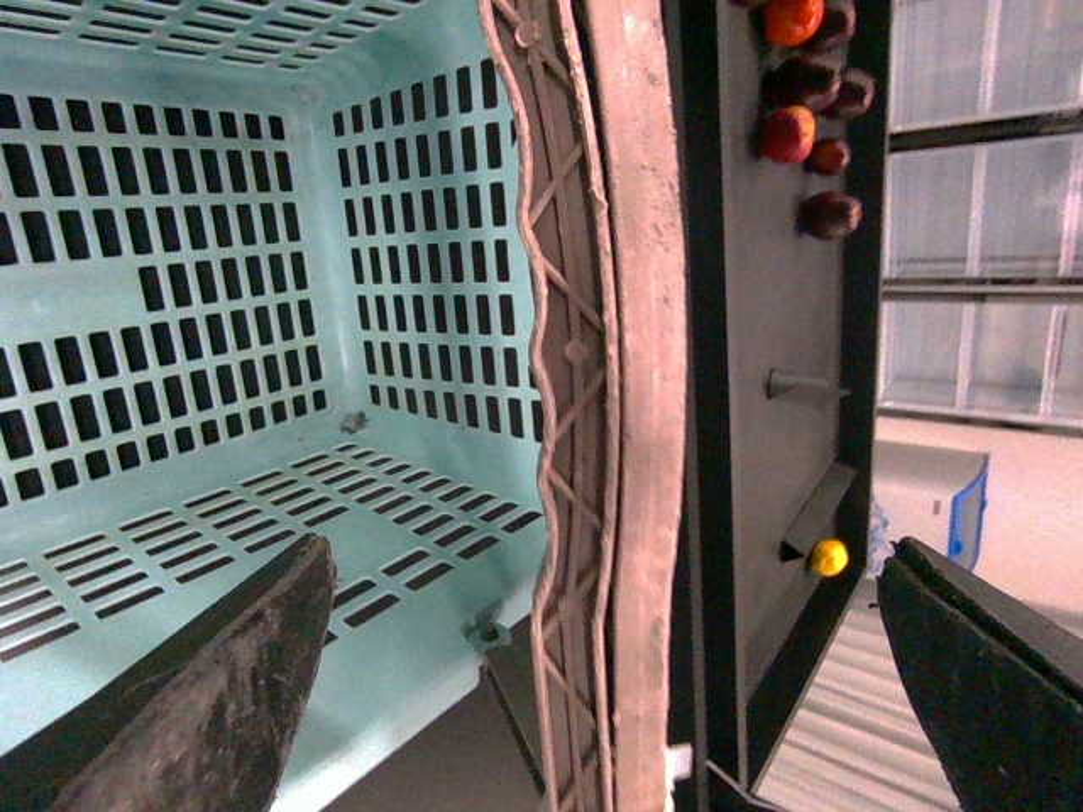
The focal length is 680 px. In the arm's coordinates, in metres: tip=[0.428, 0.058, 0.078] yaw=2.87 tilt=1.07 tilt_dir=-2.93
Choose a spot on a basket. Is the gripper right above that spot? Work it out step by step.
Basket: pixel (171, 254)
Where the gripper would land: (599, 556)
Error right in the image ≈ 0.107 m, ignoring height (the point only appears left of the landing spot because of the viewpoint)
Error up in the image ≈ 0.072 m
Image right, in the arm's axes = (cos(yaw), sin(yaw)) = (cos(2.87), sin(2.87)) = (-0.963, 0.268)
Image up, in the arm's axes = (-sin(yaw), cos(yaw)) = (-0.268, -0.963)
Move = error right · image right + error up · image up = 0.107 · (-0.963, 0.268) + 0.072 · (-0.268, -0.963) = (-0.122, -0.041) m
Goal = tip + move = (0.428, 0.058) + (-0.122, -0.041) = (0.306, 0.017) m
Length of the move = √((-0.122)² + (-0.041)²) = 0.129 m
Lined up (within 0.02 m)? 0.129 ≥ 0.02, so no
